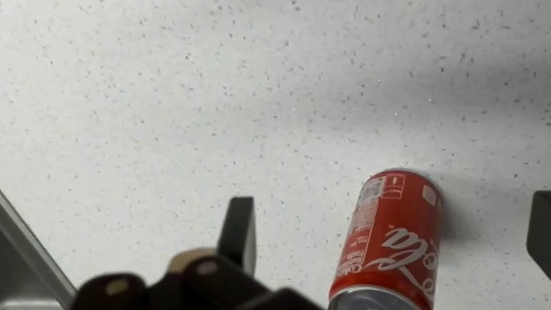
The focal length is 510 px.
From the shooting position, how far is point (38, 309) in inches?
26.47

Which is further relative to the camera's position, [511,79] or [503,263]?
[503,263]

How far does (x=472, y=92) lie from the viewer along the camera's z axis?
11.38 inches

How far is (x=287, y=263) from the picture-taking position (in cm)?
42.0

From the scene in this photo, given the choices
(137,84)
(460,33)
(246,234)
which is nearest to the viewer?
(246,234)

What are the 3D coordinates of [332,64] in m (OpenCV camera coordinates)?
(0.034, -0.055, 0.310)

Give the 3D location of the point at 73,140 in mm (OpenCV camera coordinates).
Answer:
(-164, -12, 424)

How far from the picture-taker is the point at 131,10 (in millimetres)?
338

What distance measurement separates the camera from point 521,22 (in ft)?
0.85

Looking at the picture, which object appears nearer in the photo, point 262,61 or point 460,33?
point 460,33

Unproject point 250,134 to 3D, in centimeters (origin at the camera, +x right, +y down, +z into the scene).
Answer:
(-1.7, -1.5, 35.9)

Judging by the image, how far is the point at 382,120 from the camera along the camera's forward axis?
31.8 cm

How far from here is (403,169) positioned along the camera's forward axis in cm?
33.2

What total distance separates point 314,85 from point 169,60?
101 millimetres

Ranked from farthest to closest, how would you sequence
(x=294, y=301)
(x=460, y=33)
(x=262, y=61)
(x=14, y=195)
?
(x=14, y=195), (x=262, y=61), (x=460, y=33), (x=294, y=301)

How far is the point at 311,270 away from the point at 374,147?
0.438 feet

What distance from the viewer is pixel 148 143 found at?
398 mm

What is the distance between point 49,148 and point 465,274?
1.142ft

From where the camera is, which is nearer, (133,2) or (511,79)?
(511,79)

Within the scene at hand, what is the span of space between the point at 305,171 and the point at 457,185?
0.336ft

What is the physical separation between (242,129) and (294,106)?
0.149 ft

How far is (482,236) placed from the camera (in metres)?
0.34

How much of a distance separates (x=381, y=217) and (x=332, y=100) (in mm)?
79
